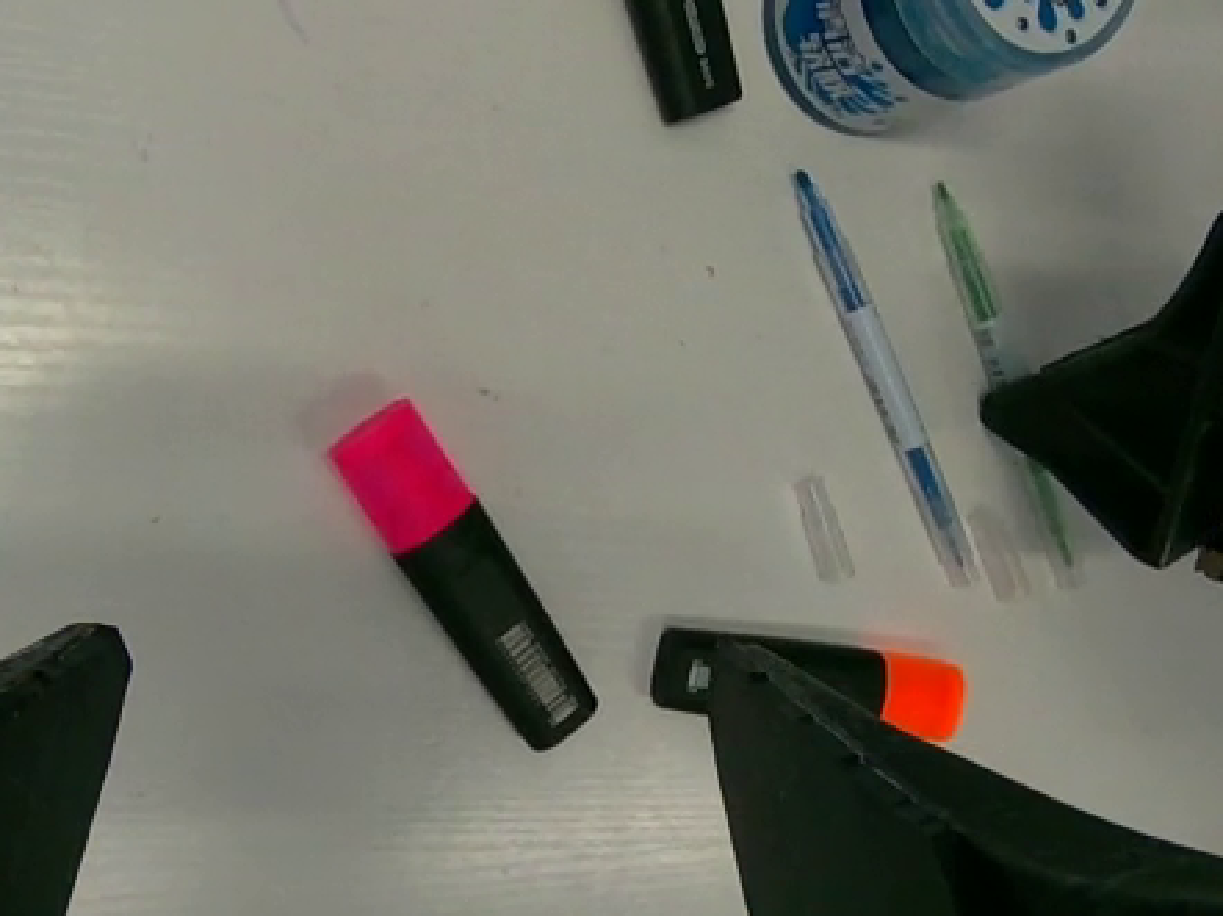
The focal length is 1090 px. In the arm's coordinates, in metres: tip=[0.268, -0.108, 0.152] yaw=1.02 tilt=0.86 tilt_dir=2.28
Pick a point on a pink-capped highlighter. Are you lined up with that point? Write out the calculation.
Pink-capped highlighter: at (438, 532)
Spot straight below the gripper: (247, 560)
Gap right in the image: about 0.047 m
Gap up in the image: about 0.008 m
Image right, in the arm's axes = (cos(yaw), sin(yaw)) = (cos(1.02), sin(1.02)) = (0.523, 0.852)
Image up, in the arm's axes = (-sin(yaw), cos(yaw)) = (-0.852, 0.523)
Move = gap right * image right + gap up * image up = 0.047 * (0.523, 0.852) + 0.008 * (-0.852, 0.523) = (0.018, 0.044) m
Goal = tip + move = (0.268, -0.108) + (0.018, 0.044) = (0.286, -0.064) m
Distance to move = sqrt(0.018^2 + 0.044^2) = 0.048 m
Lined up (within 0.02 m)? 0.048 >= 0.02, so no
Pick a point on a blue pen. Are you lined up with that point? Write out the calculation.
Blue pen: at (861, 325)
Spot straight below the gripper: (247, 560)
Gap right in the image: about 0.183 m
Gap up in the image: about 0.068 m
Image right, in the arm's axes = (cos(yaw), sin(yaw)) = (cos(1.02), sin(1.02)) = (0.523, 0.852)
Image up, in the arm's axes = (-sin(yaw), cos(yaw)) = (-0.852, 0.523)
Move = gap right * image right + gap up * image up = 0.183 * (0.523, 0.852) + 0.068 * (-0.852, 0.523) = (0.038, 0.191) m
Goal = tip + move = (0.268, -0.108) + (0.038, 0.191) = (0.306, 0.083) m
Distance to move = sqrt(0.038^2 + 0.191^2) = 0.195 m
Lined up (within 0.02 m)? 0.195 >= 0.02, so no
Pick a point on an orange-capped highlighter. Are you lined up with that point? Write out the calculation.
Orange-capped highlighter: at (917, 693)
Spot straight below the gripper: (247, 560)
Gap right in the image: about 0.205 m
Gap up in the image: about -0.045 m
Image right, in the arm's axes = (cos(yaw), sin(yaw)) = (cos(1.02), sin(1.02)) = (0.523, 0.852)
Image up, in the arm's axes = (-sin(yaw), cos(yaw)) = (-0.852, 0.523)
Move = gap right * image right + gap up * image up = 0.205 * (0.523, 0.852) + (-0.045) * (-0.852, 0.523) = (0.146, 0.151) m
Goal = tip + move = (0.268, -0.108) + (0.146, 0.151) = (0.414, 0.043) m
Distance to move = sqrt(0.146^2 + 0.151^2) = 0.210 m
Lined up (within 0.02 m)? 0.210 >= 0.02, so no
